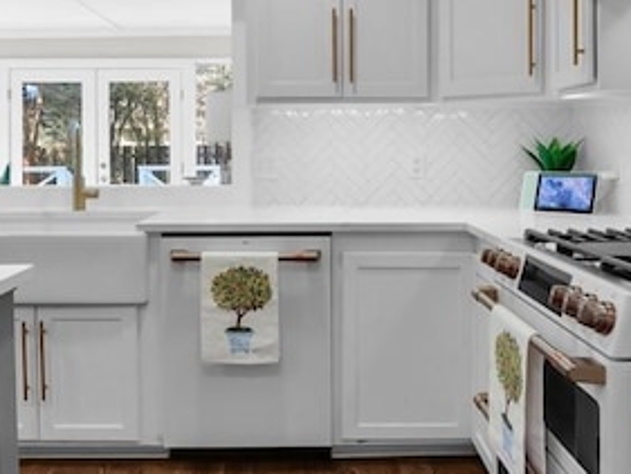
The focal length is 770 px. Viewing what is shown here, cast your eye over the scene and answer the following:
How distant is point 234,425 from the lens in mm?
2914

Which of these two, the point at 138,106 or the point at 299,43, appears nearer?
the point at 299,43

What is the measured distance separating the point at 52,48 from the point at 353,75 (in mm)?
4611

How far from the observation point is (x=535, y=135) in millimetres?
3368

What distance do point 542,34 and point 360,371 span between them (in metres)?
1.41

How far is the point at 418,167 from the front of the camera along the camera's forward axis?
3.38 metres

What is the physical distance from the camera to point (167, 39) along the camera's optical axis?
6625 mm

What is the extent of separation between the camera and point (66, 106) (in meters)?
6.70

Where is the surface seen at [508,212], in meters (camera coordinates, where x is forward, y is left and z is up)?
(3.11, -0.77, 0.11)

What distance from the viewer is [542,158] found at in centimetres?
324

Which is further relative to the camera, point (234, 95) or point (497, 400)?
point (234, 95)

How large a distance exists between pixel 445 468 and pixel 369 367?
0.46m

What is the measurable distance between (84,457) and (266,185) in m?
1.31

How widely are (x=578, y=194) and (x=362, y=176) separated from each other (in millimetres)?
903

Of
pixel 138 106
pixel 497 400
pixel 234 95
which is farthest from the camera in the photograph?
pixel 138 106

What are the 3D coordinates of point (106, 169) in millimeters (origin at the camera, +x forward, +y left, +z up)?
(6368, 1742, 570)

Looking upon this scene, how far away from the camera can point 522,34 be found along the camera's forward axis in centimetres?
284

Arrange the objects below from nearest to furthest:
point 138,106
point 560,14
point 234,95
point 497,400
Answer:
point 497,400, point 560,14, point 234,95, point 138,106

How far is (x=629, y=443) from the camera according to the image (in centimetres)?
150

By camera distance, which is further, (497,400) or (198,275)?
(198,275)

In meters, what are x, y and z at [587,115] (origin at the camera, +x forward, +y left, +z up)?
(3.24, -1.14, 0.52)

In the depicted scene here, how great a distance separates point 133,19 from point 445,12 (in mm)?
3700

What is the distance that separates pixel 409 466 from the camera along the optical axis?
294 cm
